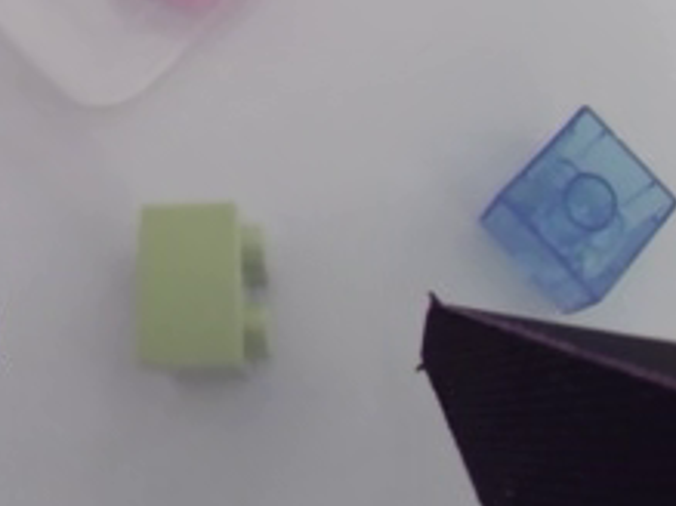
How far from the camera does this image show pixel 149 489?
0.15 meters

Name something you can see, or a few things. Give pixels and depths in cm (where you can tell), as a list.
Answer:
- blue brick (581,214): 14.3 cm
- yellow-green brick (199,288)

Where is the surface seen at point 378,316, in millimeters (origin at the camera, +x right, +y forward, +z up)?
(9, 157, -14)

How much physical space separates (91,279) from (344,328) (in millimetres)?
59

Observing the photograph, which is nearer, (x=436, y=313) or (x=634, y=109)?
(x=436, y=313)

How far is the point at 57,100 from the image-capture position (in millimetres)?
165

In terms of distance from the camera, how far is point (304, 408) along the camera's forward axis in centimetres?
15.2

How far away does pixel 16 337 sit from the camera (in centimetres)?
15.2

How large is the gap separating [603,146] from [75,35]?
0.443ft

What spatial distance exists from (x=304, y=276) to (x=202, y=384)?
0.109 ft

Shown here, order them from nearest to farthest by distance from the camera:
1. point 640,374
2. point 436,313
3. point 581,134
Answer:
point 640,374 → point 436,313 → point 581,134

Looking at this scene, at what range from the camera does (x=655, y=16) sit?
0.18m

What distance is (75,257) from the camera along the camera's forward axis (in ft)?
0.51

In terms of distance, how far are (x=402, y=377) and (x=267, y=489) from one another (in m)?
0.04

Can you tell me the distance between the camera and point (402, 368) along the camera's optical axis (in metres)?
0.15

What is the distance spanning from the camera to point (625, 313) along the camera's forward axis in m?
0.16

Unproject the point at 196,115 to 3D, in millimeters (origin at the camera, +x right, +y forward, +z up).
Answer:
(-34, 166, 33)

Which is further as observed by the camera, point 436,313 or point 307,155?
point 307,155
